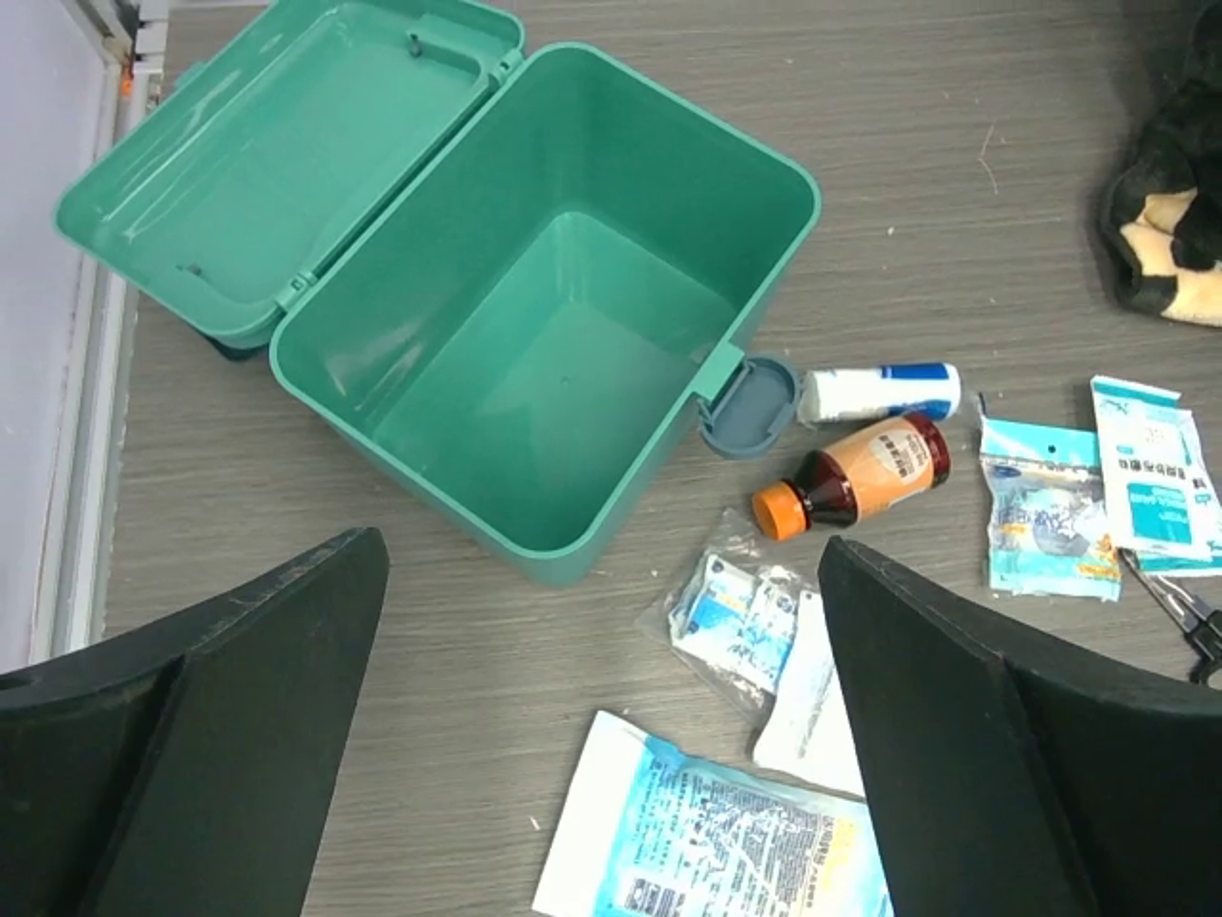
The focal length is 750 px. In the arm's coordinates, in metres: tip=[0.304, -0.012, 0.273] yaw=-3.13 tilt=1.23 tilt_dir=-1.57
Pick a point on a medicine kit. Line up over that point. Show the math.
Medicine kit: pixel (516, 383)
Going straight down, the gripper lands at: (592, 662)
Gap right in the picture: about -0.045 m
Gap up in the picture: about 0.155 m
Picture right, in the arm's axes = (cos(yaw), sin(yaw)) = (cos(-3.13), sin(-3.13)) = (-1.000, -0.012)
Picture up, in the arm's axes = (-sin(yaw), cos(yaw)) = (0.012, -1.000)
Move = gap right * picture right + gap up * picture up = -0.045 * (-1.000, -0.012) + 0.155 * (0.012, -1.000) = (0.047, -0.154) m
Target = tip + move = (0.304, -0.012) + (0.047, -0.154) = (0.351, -0.166) m
Length of the move = sqrt(0.047^2 + (-0.154)^2) = 0.161 m
Already lined up (within 0.02 m)? 0.161 >= 0.02, so no
